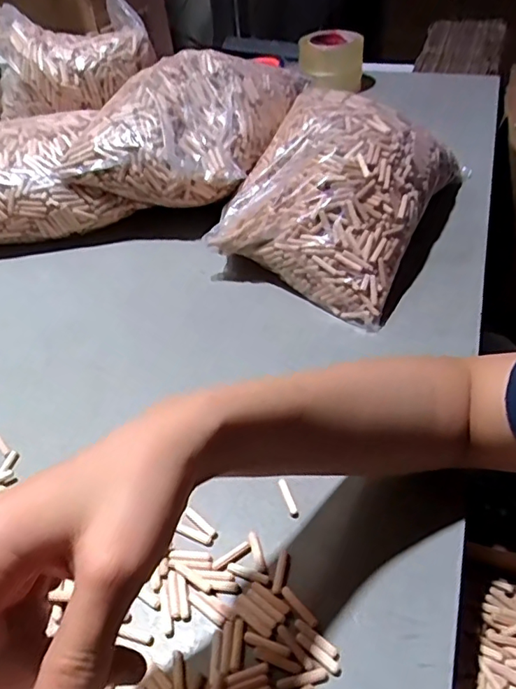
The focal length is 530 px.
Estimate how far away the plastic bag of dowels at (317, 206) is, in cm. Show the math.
Opposite edges: (390, 107), (291, 288)
Physical size ≈ 23.5 cm
Size in pixels = √((390 - 291)² + (288 - 107)²) = 206 px
Distance from the camera = focal length × physical size / size in pixels = 530 × 23.5 / 206 = 60.5 cm
